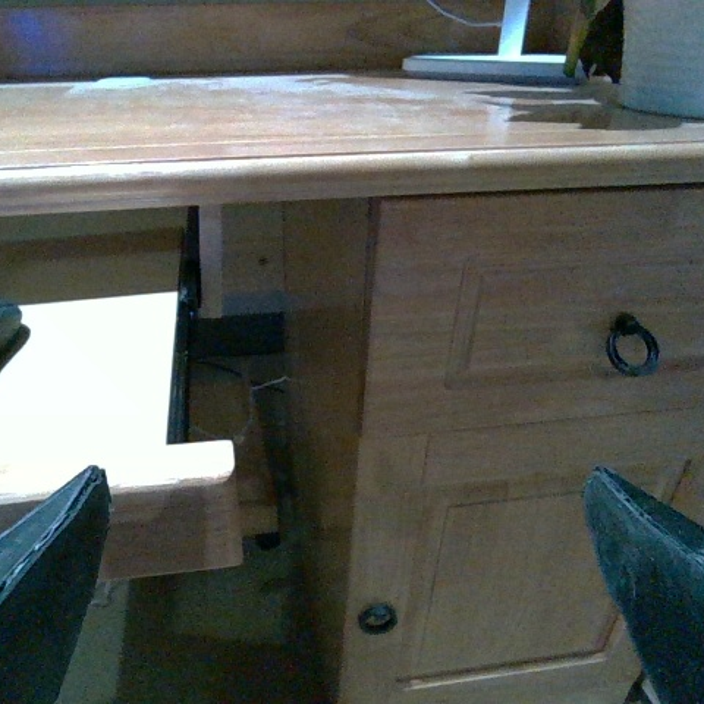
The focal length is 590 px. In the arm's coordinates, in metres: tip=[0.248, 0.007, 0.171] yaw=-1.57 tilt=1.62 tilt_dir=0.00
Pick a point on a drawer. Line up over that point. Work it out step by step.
Drawer: at (558, 330)
Where the gripper would land: (339, 537)
Offset right in the image ≈ 0.182 m
Offset up in the image ≈ 0.311 m
Image right, in the arm's axes = (cos(yaw), sin(yaw)) = (cos(-1.57), sin(-1.57)) = (0.001, -1.000)
Image up, in the arm's axes = (-sin(yaw), cos(yaw)) = (1.000, 0.001)
Move = offset right * image right + offset up * image up = 0.182 * (0.001, -1.000) + 0.311 * (1.000, 0.001) = (0.311, -0.182) m
Goal = tip + move = (0.248, 0.007) + (0.311, -0.182) = (0.559, -0.175) m
Length of the move = sqrt(0.311^2 + (-0.182)^2) = 0.360 m
Lined up before the move (within 0.02 m)? 0.360 >= 0.02, so no
